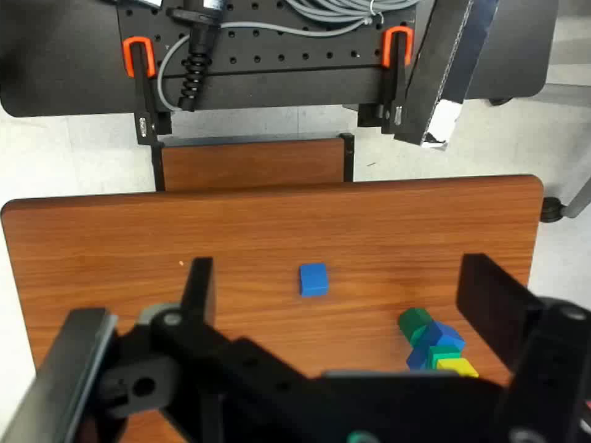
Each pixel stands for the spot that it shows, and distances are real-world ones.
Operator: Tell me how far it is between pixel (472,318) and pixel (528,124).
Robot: 125.4 centimeters
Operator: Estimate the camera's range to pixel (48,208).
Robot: 46.6 centimeters
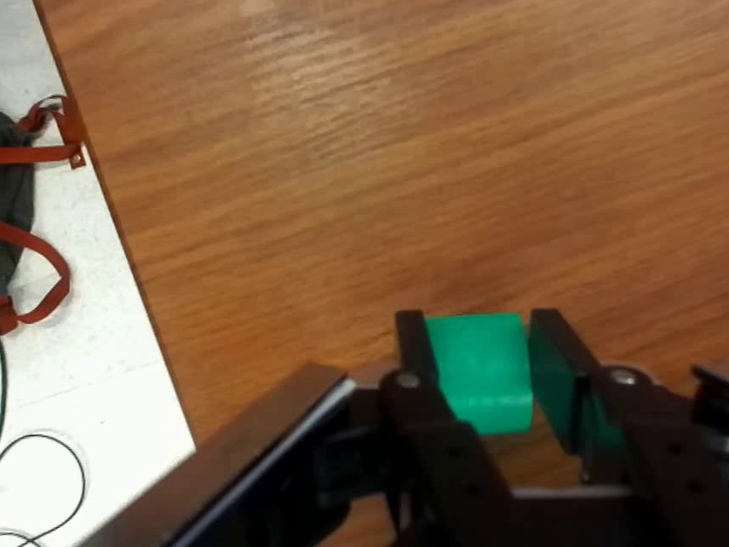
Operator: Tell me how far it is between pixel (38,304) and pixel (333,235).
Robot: 91.5 centimeters
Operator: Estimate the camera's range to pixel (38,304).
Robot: 96.9 centimeters
